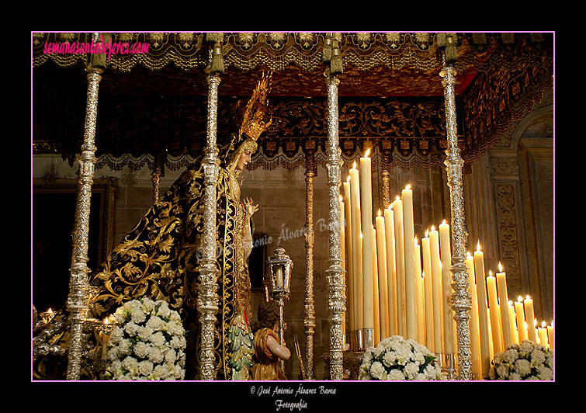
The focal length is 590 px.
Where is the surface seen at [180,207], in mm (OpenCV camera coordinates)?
(-779, 8, 4113)

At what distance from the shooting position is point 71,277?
3.39 meters

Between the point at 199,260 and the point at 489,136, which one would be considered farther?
the point at 489,136

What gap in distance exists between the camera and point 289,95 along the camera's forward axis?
5258mm

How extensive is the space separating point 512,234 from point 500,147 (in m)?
1.04

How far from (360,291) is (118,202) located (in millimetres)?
3938

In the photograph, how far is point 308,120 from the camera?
17.6ft

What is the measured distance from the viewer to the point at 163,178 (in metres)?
6.83

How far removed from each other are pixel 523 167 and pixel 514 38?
3.57 m

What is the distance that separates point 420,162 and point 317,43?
198 centimetres

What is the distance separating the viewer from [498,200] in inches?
269

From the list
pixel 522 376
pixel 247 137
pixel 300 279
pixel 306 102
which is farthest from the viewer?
pixel 300 279

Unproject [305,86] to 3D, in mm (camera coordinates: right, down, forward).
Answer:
(105, -1012, 5012)

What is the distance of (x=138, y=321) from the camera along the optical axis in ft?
10.7

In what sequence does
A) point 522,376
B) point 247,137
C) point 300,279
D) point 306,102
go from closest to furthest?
point 522,376
point 247,137
point 306,102
point 300,279

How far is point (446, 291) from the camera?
383 cm

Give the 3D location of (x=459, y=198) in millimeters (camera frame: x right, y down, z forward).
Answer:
(1005, -49, 3576)

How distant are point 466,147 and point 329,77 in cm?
208

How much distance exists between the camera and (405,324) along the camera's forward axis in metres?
3.68

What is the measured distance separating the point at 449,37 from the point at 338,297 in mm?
1794

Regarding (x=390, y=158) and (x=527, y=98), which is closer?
(x=527, y=98)

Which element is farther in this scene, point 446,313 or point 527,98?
point 527,98

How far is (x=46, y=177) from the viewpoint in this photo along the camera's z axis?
22.0 ft
